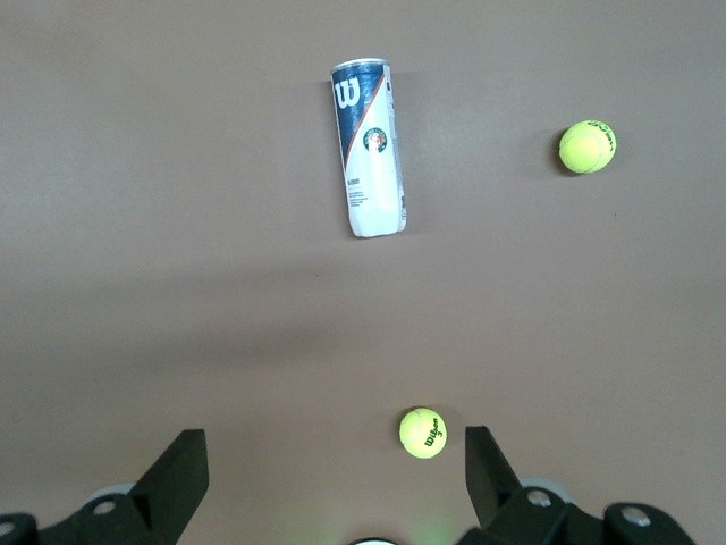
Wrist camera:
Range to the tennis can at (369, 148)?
52.9 cm
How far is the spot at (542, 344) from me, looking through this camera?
65.0 cm
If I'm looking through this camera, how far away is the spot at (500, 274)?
63.0 cm
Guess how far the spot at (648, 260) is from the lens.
62.9 cm
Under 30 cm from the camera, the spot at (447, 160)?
no
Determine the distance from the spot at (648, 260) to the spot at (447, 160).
32.7 cm
